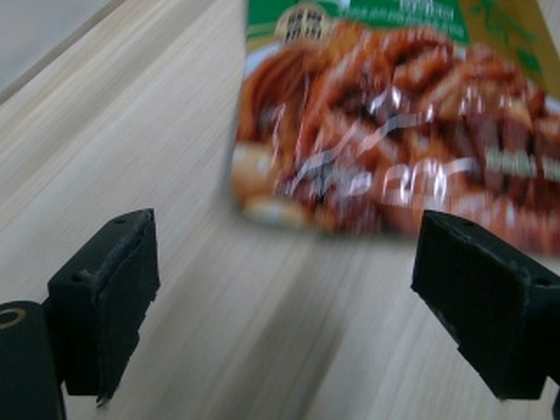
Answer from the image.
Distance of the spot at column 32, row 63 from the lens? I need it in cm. About 13.9 cm
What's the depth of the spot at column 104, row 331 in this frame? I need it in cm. About 6.4 cm
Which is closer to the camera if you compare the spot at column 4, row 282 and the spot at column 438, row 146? The spot at column 4, row 282
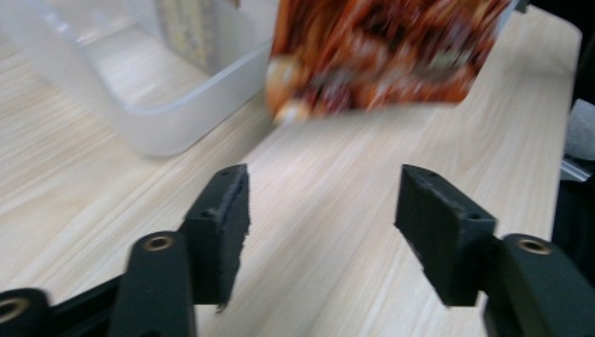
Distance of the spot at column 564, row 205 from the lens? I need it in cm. About 30.8 cm
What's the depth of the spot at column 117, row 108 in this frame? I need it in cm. About 14.0 cm
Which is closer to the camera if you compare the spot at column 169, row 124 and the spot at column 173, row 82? The spot at column 169, row 124
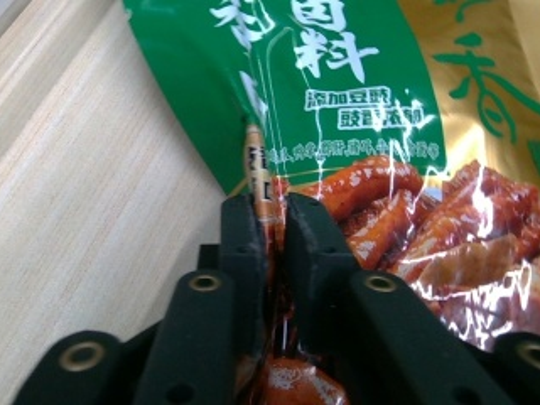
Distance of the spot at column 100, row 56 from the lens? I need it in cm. About 13.3 cm
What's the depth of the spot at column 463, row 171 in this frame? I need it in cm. About 10.6 cm
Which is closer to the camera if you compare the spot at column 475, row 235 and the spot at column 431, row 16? The spot at column 475, row 235
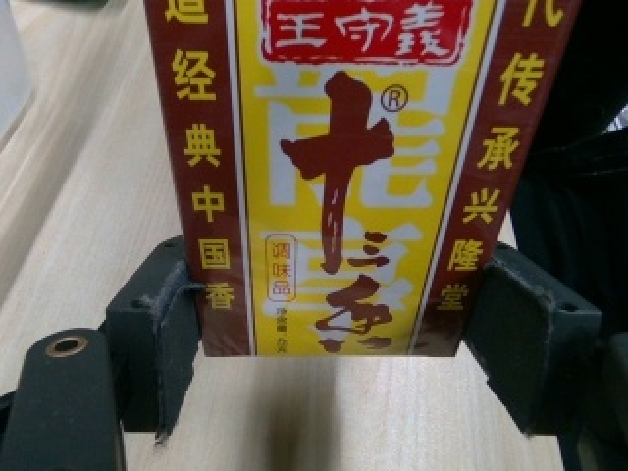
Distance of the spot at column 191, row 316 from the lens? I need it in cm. About 8.1 cm
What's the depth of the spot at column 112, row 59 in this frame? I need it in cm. About 21.0 cm
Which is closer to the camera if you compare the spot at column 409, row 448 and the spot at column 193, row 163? The spot at column 193, row 163
